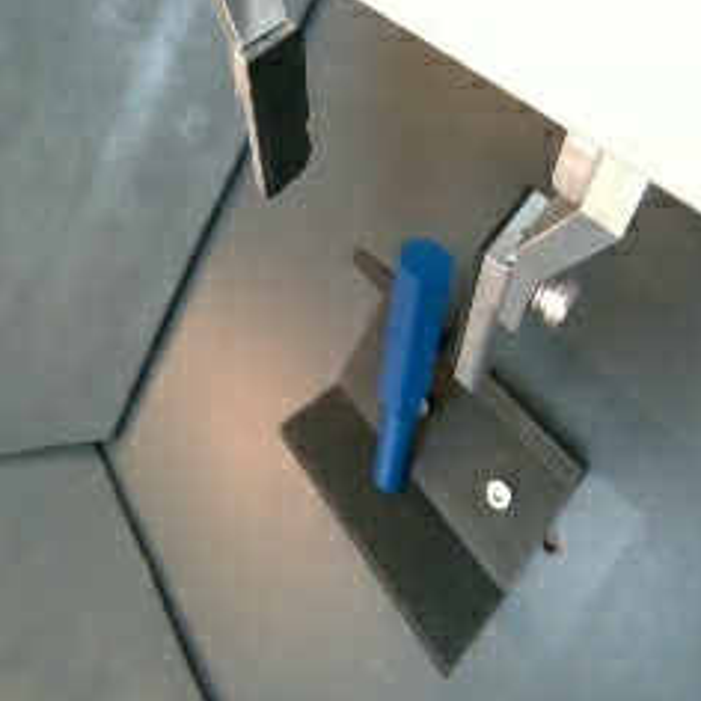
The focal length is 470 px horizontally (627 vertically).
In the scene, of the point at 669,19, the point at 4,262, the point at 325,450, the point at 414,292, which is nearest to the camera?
the point at 669,19

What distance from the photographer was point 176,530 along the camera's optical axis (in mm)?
329

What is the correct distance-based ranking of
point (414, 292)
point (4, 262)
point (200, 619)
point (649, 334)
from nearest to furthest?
1. point (414, 292)
2. point (649, 334)
3. point (200, 619)
4. point (4, 262)

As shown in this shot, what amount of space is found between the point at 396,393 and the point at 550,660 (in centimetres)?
11.4

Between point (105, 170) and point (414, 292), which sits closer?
point (414, 292)

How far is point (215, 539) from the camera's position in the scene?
1.016 feet

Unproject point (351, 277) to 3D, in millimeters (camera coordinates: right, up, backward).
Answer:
(1, 33, -278)

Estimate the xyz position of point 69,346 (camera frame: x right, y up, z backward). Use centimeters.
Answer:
(-21.3, 0.3, -34.7)

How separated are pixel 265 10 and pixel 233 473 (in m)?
0.226

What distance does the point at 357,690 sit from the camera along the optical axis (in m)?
0.247

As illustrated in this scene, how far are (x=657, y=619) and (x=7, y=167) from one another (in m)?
0.424

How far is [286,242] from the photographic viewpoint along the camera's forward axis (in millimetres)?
306

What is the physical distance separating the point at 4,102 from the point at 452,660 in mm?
373

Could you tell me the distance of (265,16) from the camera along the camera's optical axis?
13.7 centimetres

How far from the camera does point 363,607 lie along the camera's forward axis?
0.824 feet

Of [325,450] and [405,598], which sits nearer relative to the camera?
[405,598]

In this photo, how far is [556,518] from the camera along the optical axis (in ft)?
0.684

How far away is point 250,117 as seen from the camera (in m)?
0.145

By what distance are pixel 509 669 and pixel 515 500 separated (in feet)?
0.192

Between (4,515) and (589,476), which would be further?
(4,515)

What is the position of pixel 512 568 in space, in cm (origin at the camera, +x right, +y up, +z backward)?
(7.3, -7.4, -21.0)

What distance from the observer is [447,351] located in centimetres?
19.5

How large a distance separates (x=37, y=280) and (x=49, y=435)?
3.68 inches
